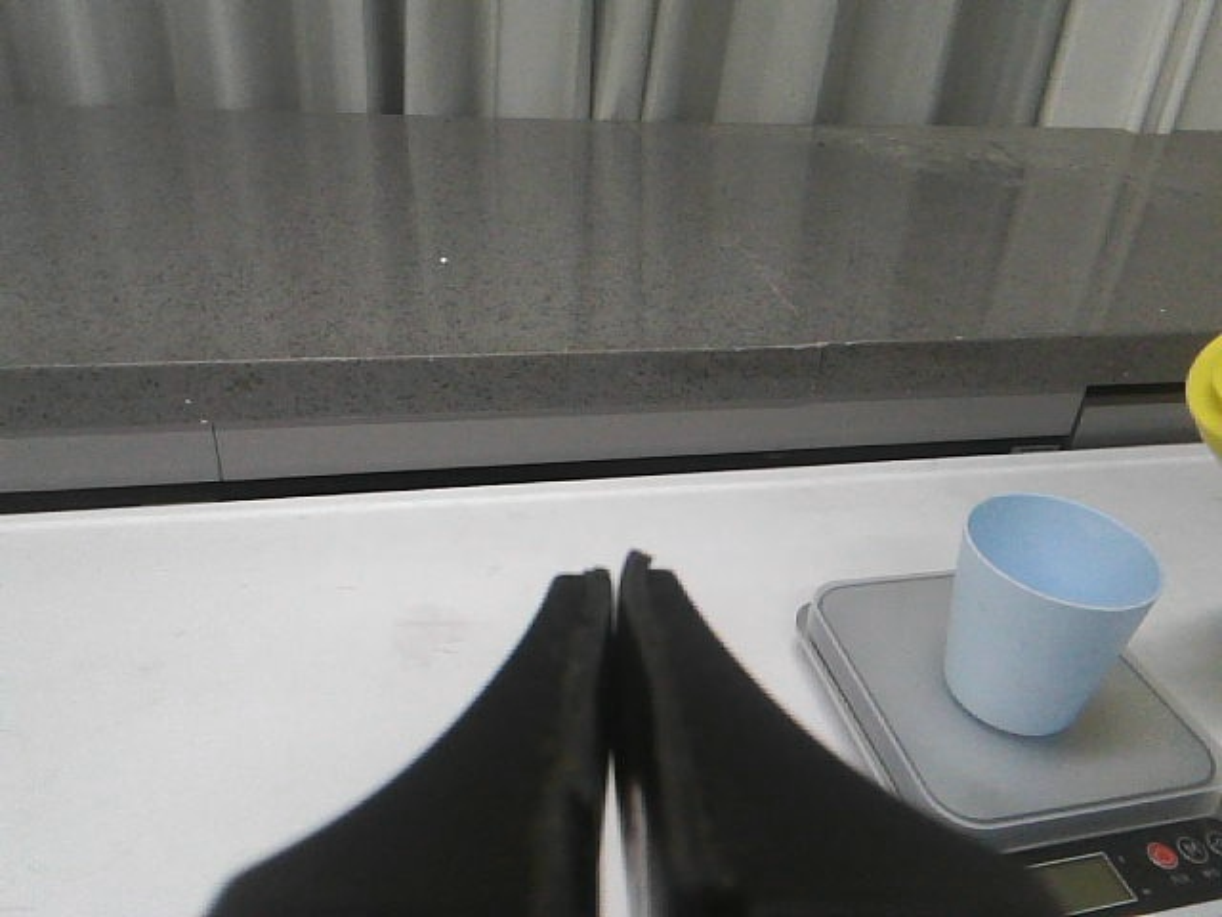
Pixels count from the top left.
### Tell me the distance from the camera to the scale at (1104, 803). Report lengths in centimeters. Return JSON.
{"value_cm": 37.4}

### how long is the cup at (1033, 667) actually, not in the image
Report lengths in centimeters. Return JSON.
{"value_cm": 10.1}

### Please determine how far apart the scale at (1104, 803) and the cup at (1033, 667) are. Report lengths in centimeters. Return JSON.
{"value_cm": 6.1}

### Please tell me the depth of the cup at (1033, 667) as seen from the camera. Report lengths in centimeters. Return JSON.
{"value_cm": 37.1}

